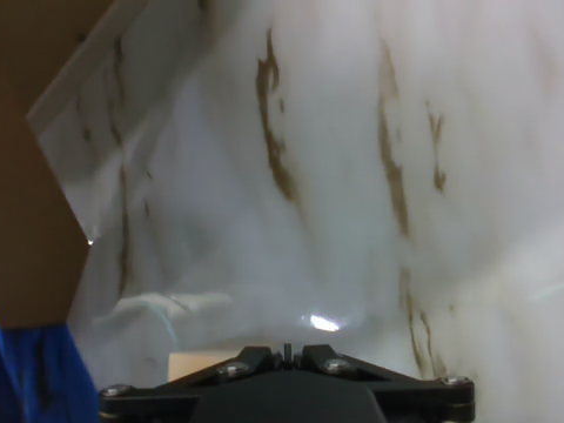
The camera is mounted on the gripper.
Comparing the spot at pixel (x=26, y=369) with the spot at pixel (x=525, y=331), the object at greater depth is the spot at pixel (x=26, y=369).
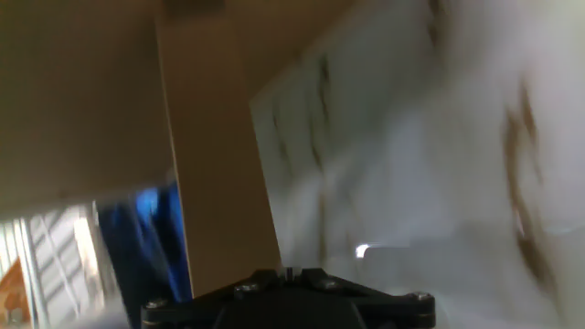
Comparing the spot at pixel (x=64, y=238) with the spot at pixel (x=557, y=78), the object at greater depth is the spot at pixel (x=64, y=238).
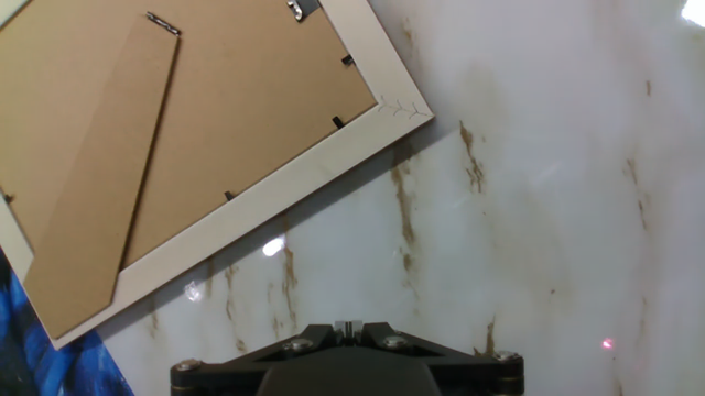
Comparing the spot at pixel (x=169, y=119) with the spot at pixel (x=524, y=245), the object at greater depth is the spot at pixel (x=169, y=119).
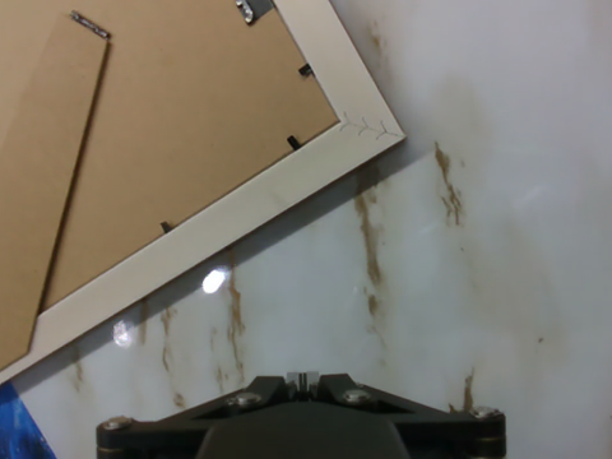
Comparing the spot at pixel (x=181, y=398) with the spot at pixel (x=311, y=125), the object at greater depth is the spot at pixel (x=181, y=398).
